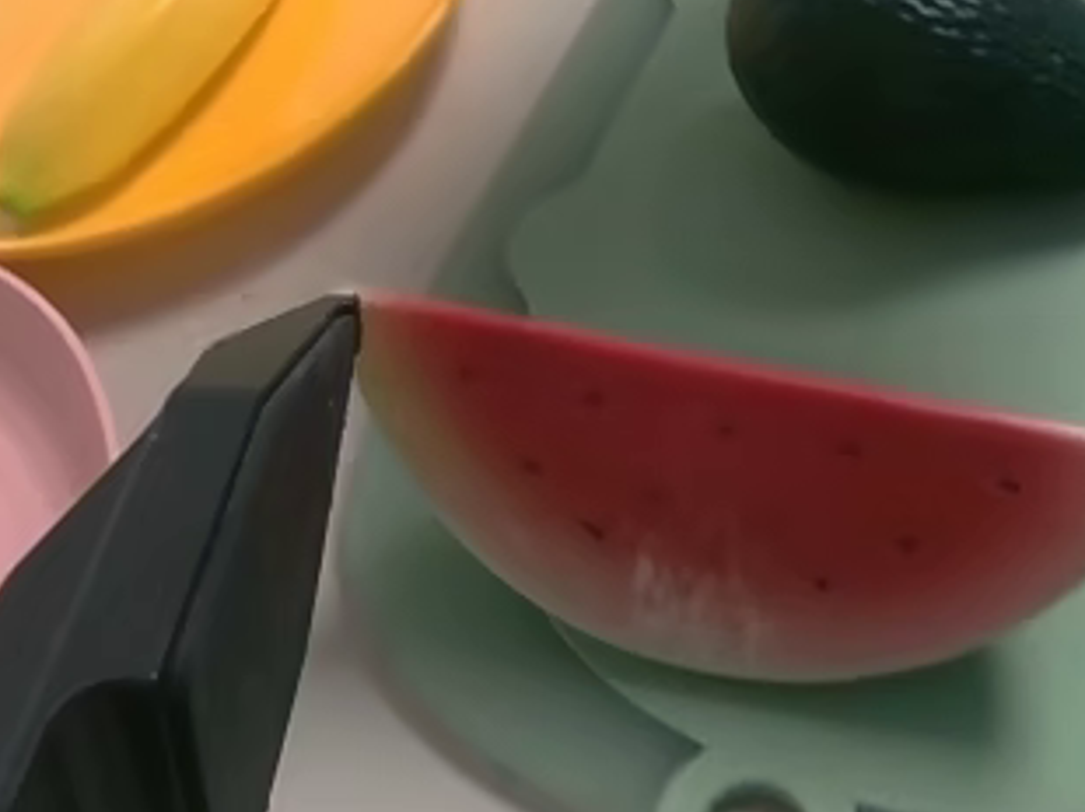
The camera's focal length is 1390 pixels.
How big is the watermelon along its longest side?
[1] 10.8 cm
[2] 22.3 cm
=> 1
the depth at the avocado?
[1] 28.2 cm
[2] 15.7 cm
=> 1
